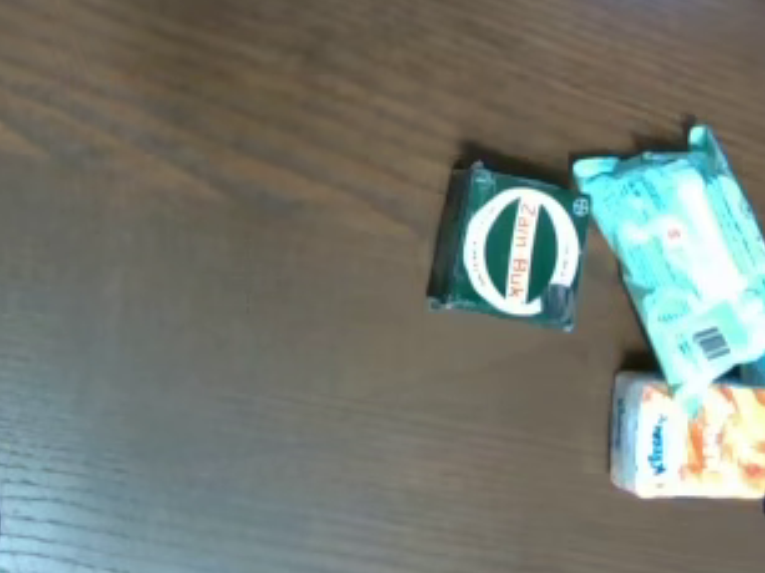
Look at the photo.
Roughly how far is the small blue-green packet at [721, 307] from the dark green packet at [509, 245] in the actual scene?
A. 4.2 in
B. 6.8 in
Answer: A
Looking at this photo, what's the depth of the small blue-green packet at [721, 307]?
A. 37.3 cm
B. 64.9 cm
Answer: A
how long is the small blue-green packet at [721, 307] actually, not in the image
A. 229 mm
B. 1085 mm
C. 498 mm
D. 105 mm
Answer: D
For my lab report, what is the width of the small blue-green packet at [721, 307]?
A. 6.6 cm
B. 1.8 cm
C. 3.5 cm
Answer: A
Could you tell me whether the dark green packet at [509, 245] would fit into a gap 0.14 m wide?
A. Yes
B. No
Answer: A
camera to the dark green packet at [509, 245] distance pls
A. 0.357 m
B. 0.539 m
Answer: A
